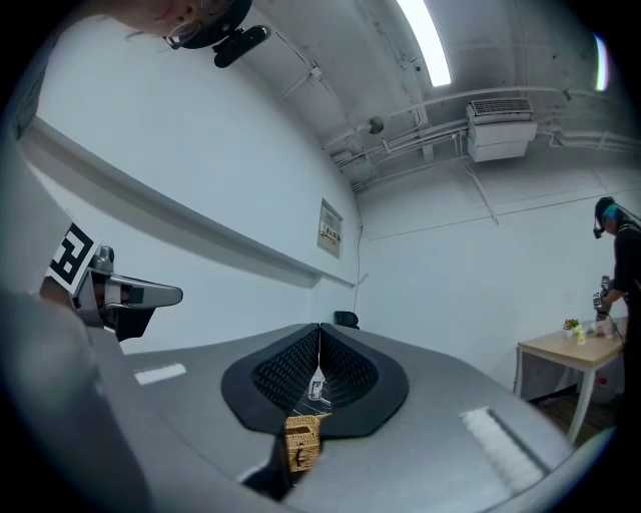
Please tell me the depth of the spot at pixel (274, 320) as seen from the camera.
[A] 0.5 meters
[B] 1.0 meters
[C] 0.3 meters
B

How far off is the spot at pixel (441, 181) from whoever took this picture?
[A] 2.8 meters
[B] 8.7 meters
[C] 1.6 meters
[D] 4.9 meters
C

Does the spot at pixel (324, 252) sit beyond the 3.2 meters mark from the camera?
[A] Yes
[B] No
B

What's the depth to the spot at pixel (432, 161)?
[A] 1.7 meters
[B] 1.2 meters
A

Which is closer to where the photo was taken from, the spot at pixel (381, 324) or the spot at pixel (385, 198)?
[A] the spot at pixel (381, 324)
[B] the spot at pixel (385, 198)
A

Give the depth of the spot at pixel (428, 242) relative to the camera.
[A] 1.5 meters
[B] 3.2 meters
A

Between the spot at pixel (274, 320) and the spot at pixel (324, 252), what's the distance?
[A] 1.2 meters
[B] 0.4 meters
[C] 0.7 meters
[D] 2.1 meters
C

